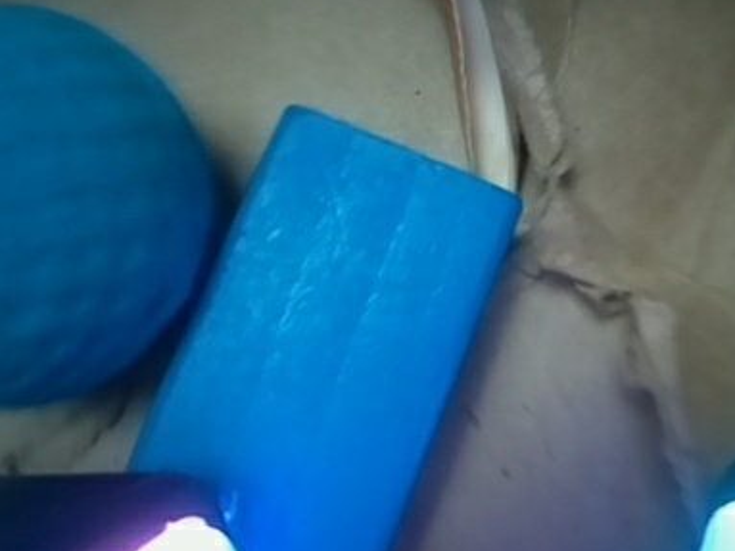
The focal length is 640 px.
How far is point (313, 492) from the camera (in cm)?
6.4
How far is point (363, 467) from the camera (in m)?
0.064
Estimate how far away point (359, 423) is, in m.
0.064
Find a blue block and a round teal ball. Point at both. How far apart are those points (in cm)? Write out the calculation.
Blue block: at (315, 369), depth ≈ 6.5 cm
Round teal ball: at (43, 198), depth ≈ 5.9 cm
Difference across the image ≈ 3.0 cm
Depth difference = 6.5 - 5.9 = 0.6 cm
Distance = sqrt(difference across the image^2 + depth difference^2) = sqrt(3.0^2 + 0.6^2) = 3.1 cm
